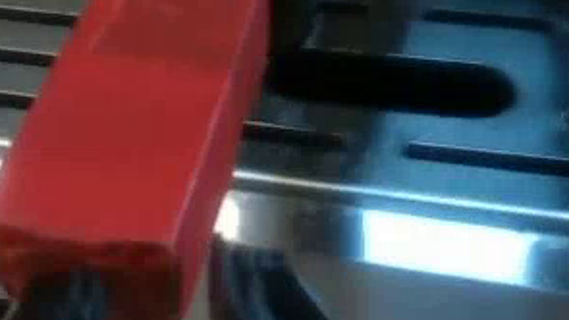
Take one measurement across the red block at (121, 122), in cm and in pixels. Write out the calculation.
Actual size ≈ 2.4 cm
Edges: (39, 96), (234, 159)
Size in the image = sqrt((234 - 39)^2 + (159 - 96)^2) = 205 px
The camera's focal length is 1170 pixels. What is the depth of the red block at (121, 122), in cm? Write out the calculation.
Distance = focal length * actual size / size in the image = 1170 * 2.4 / 205 = 13.7 cm
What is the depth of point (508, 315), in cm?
23.2
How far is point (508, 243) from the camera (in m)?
0.23
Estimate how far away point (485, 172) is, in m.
0.24
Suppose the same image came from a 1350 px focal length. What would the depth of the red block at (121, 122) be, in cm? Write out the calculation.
Distance = focal length * actual size / size in the image = 1350 * 2.4 / 205 = 15.8 cm
